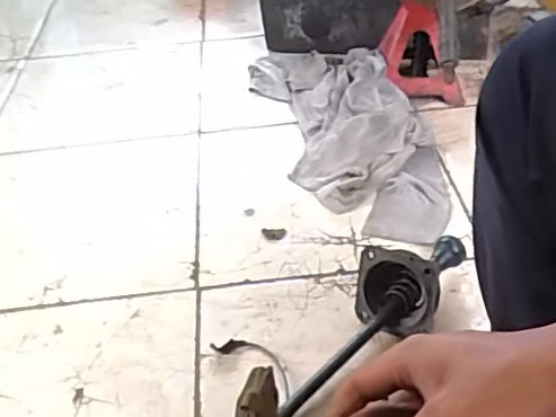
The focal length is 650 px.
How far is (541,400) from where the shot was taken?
1.017ft

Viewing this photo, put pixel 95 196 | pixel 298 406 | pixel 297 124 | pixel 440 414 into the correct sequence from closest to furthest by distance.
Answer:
pixel 440 414 → pixel 298 406 → pixel 95 196 → pixel 297 124

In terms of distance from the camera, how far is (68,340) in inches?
31.45

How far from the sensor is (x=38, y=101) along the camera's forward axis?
125.9 centimetres

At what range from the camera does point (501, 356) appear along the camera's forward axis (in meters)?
0.325

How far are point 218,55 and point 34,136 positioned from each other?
43.8 cm

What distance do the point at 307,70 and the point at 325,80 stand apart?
7.8 centimetres

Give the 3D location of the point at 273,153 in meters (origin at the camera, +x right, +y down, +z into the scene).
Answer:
(-0.007, -0.091, 1.089)

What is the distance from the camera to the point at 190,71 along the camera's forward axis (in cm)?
135.9

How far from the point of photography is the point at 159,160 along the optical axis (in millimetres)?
1125

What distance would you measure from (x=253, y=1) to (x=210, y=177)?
0.677m

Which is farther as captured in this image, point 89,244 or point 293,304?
point 89,244

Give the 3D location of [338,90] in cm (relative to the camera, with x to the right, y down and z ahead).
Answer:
(10.7, -20.7, 114.6)

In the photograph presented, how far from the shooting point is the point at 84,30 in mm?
1474

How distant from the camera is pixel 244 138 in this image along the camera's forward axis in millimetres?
1163

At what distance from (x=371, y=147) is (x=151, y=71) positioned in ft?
1.828

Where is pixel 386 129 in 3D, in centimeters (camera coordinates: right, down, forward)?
(17.3, -12.7, 104.0)

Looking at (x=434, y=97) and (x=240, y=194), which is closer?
(x=240, y=194)

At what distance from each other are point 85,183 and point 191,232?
0.231 meters

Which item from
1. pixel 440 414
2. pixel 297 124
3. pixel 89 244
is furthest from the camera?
pixel 297 124

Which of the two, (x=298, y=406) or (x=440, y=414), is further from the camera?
(x=298, y=406)

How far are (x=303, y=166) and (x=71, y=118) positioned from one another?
47.1 cm

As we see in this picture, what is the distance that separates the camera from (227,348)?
781 millimetres
